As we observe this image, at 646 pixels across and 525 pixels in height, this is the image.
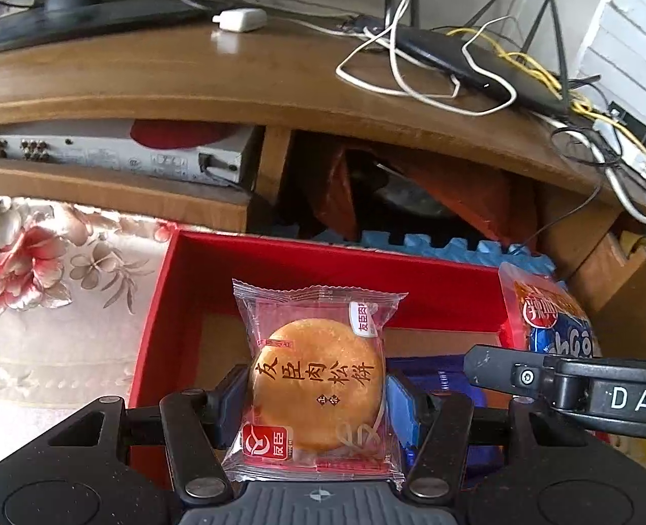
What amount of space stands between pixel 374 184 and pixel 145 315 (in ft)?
0.855

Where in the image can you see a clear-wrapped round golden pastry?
(318,392)

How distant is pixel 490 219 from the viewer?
0.393m

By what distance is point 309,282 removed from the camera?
0.253 meters

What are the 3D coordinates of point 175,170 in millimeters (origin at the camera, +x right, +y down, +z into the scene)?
(-123, -79, 298)

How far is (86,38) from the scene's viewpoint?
1.026 feet

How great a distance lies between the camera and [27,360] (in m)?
0.198

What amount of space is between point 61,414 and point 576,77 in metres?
0.817

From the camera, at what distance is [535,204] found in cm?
52.9

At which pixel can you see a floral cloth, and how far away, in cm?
[60, 311], 23.1 cm

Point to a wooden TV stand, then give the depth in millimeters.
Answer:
[168, 82], 239 millimeters

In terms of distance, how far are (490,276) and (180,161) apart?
10.36 inches

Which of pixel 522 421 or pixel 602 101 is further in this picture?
pixel 602 101

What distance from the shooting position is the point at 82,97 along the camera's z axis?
209 millimetres

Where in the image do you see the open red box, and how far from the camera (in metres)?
[316, 255], 0.239 metres

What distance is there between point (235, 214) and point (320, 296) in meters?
0.149

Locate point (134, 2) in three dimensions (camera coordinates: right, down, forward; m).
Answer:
(-0.265, -0.375, 0.397)

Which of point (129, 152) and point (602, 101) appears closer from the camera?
point (129, 152)

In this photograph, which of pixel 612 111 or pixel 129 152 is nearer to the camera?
pixel 129 152

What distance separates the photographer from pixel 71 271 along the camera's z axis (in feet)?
0.846

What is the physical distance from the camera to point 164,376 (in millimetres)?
183
